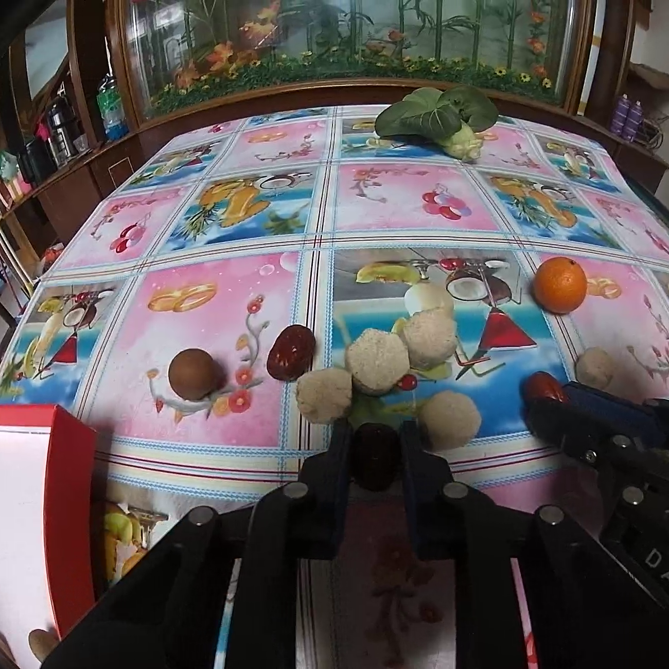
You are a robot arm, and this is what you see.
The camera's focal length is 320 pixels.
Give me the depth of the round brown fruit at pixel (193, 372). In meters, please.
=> 0.12
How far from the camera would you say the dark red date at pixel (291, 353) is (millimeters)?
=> 136
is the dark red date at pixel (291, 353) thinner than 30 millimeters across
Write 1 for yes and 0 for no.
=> 1
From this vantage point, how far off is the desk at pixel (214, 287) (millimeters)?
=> 177
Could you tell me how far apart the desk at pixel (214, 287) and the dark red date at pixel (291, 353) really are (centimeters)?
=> 9
